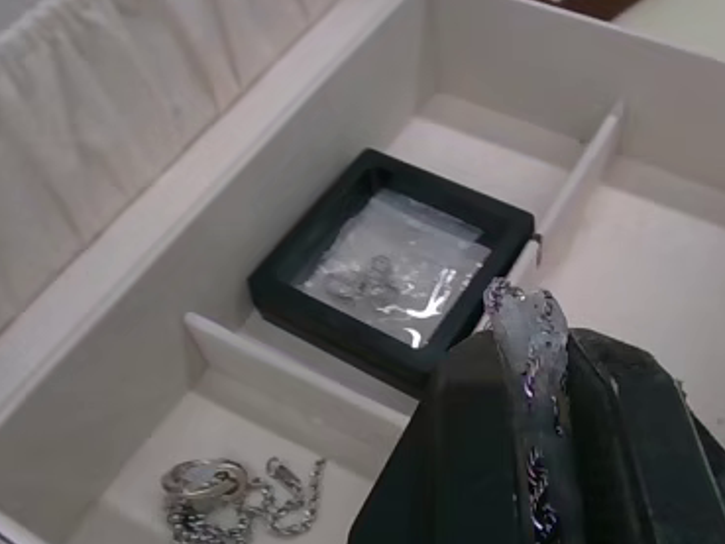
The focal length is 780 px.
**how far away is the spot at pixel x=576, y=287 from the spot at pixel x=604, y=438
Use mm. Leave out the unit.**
181

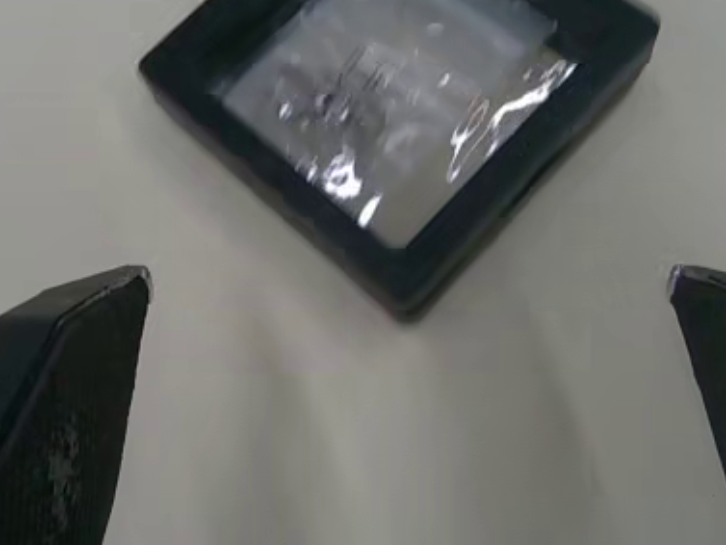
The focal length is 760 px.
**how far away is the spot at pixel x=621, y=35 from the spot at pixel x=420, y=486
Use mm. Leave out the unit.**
86

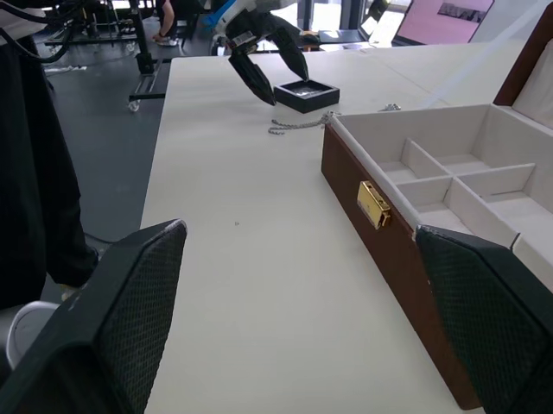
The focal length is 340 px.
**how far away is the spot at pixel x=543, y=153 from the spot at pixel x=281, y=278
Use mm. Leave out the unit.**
238

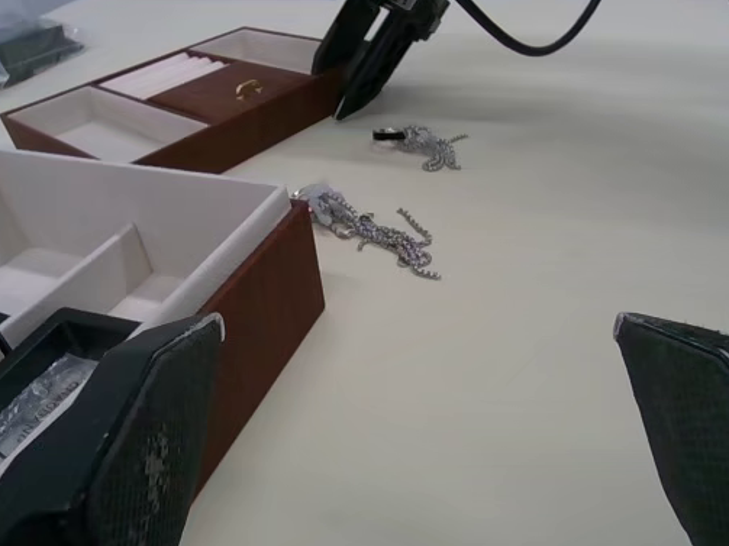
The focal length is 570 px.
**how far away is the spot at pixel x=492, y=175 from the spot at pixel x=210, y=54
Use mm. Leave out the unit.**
258

